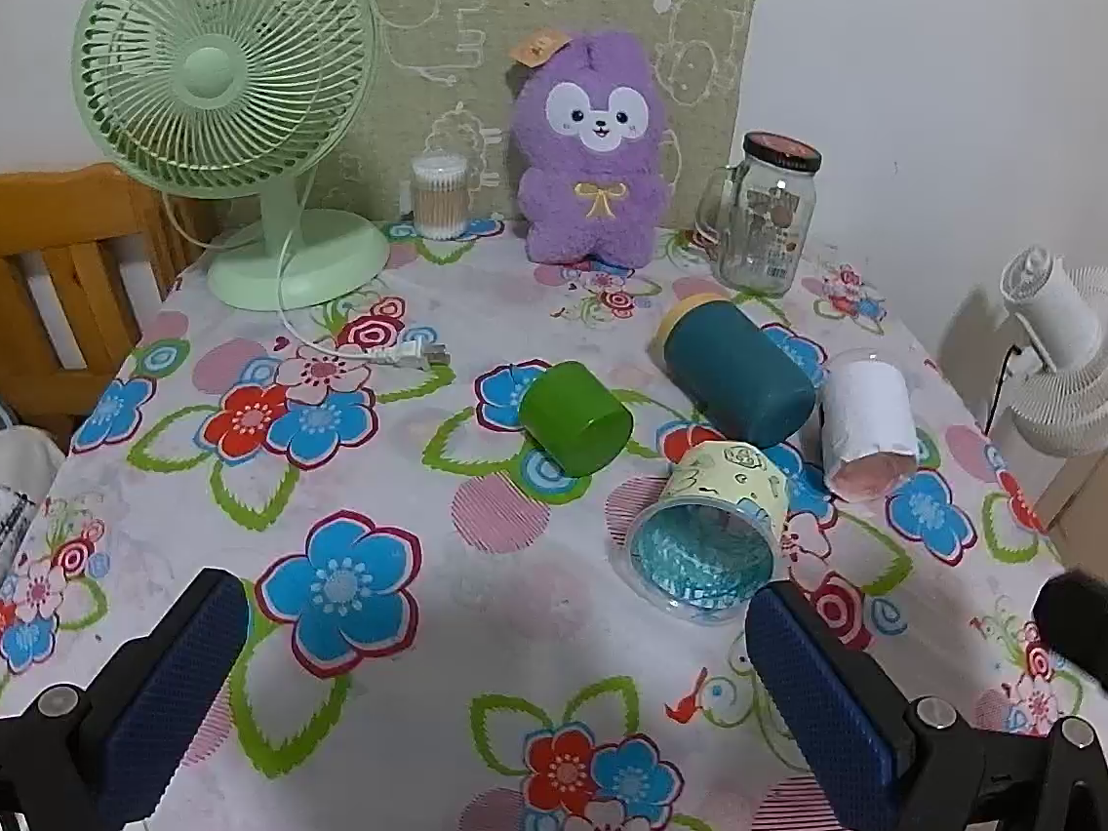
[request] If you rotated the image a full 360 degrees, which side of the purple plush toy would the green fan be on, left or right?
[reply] left
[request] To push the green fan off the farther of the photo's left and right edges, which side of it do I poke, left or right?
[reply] left
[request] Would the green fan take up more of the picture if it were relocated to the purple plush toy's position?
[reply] no
